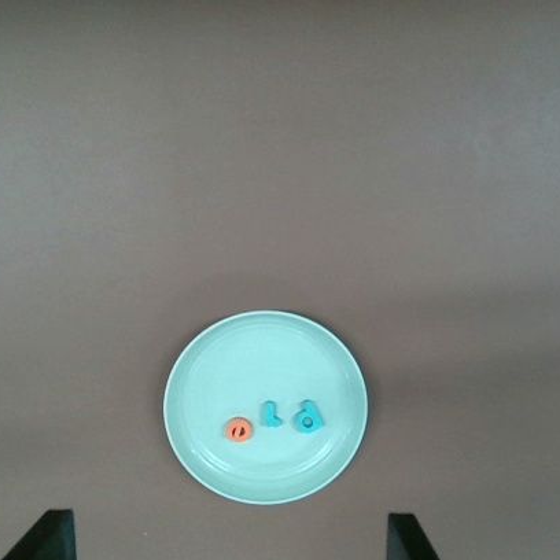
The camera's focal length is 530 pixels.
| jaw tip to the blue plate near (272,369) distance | 36.7 centimetres |
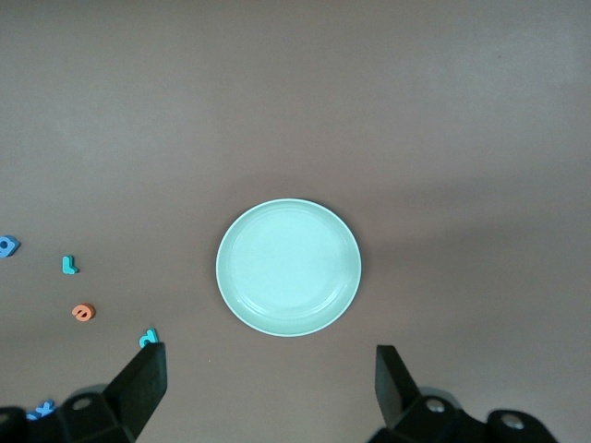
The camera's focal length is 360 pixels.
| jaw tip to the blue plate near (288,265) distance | 34.5 centimetres |
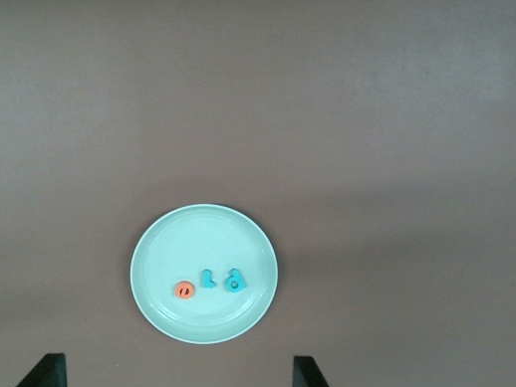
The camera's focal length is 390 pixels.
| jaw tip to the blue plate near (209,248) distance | 37.0 centimetres |
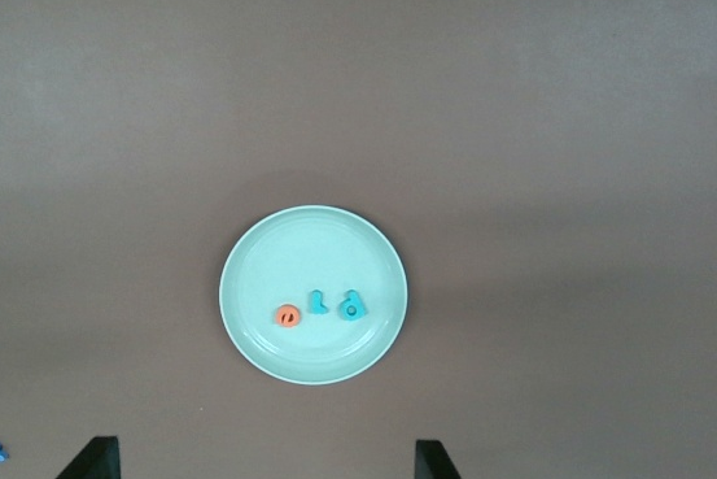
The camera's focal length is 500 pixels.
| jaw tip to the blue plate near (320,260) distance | 38.4 centimetres |
